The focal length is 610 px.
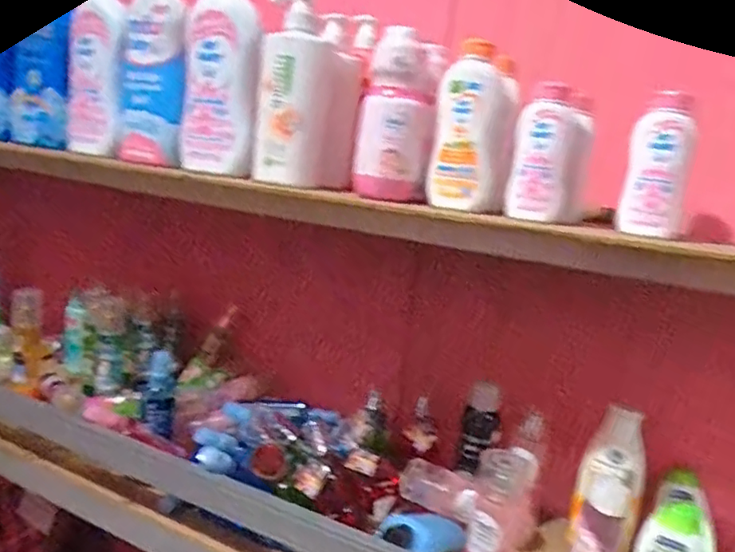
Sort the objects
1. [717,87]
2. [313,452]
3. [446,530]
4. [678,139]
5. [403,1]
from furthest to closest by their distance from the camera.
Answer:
[403,1] > [717,87] > [313,452] > [446,530] > [678,139]

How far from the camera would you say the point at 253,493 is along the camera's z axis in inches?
23.53

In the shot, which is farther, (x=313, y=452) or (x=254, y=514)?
(x=313, y=452)

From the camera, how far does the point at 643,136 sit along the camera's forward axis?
0.518 m

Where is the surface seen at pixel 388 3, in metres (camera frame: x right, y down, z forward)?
(0.039, -0.497, 1.107)

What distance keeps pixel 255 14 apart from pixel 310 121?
0.162 meters

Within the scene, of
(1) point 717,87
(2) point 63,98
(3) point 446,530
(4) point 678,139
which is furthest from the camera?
(2) point 63,98

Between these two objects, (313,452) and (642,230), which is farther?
(313,452)

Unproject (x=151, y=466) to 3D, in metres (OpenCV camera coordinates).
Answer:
(-0.226, 0.199, 0.634)

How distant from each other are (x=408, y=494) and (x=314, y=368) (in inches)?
12.84

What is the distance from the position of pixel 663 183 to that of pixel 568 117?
9.9cm

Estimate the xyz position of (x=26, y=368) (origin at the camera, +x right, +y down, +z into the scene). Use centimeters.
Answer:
(-46.8, 12.8, 83.3)

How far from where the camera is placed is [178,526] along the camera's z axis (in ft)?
2.119

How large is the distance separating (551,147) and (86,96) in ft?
2.191

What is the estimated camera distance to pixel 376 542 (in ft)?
1.721

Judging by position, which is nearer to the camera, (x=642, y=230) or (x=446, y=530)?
(x=642, y=230)

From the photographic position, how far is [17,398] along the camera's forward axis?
756 millimetres

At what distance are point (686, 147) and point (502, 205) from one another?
0.159 meters

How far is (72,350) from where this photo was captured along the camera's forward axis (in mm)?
1024

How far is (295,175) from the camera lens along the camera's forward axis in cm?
66.0

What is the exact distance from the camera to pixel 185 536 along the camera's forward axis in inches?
25.46

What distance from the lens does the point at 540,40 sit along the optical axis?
0.857m

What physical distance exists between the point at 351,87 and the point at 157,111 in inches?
9.33
